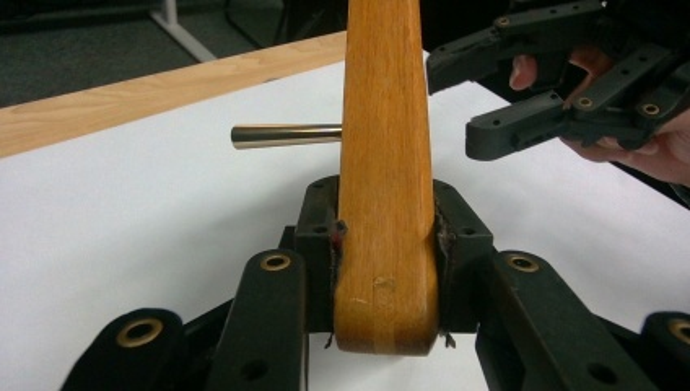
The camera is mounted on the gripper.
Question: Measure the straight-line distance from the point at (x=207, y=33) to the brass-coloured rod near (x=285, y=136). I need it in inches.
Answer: roughly 73.9 in

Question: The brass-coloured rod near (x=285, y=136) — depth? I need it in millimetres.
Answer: Its depth is about 133 mm.

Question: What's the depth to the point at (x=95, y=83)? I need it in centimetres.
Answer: Roughly 128.7 cm.

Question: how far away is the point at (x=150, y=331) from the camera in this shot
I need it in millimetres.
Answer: Close to 58 mm.

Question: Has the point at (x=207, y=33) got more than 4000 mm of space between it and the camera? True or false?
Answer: false

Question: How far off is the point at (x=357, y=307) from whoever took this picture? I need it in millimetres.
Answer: 76 mm.

